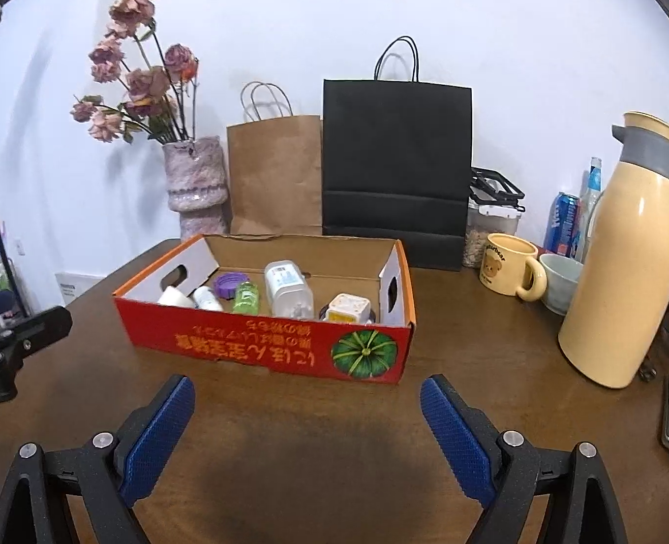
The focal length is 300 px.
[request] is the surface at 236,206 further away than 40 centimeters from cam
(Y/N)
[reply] Y
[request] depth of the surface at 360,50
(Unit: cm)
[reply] 47.9 centimeters
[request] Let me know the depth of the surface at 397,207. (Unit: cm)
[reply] 49.8 centimeters
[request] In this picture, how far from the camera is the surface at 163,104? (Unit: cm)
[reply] 42.2 centimeters
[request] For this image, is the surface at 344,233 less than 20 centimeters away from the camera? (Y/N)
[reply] N
